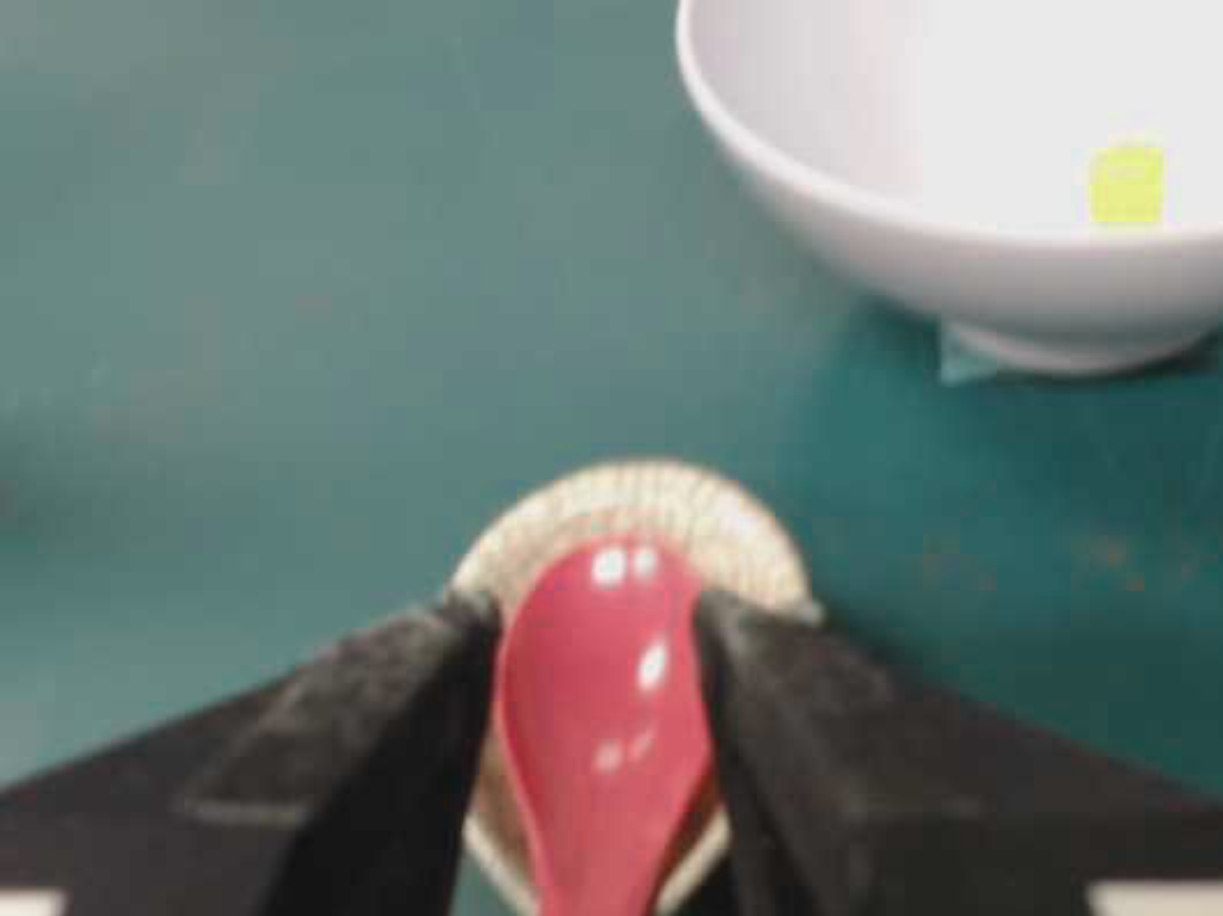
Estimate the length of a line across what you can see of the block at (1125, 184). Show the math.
Physical size ~ 1.4 cm
Opposite edges: (1090, 184), (1164, 184)
Size in pixels = 1164 - 1090 = 74 px
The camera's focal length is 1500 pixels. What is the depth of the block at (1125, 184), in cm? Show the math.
Distance = focal length * physical size / size in pixels = 1500 * 1.4 / 74 = 28.4 cm
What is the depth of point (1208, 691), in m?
0.249
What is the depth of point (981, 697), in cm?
25.6
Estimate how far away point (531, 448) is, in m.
0.313
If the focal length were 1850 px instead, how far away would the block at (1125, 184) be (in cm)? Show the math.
Distance = focal length * physical size / size in pixels = 1850 * 1.4 / 74 = 35.0 cm
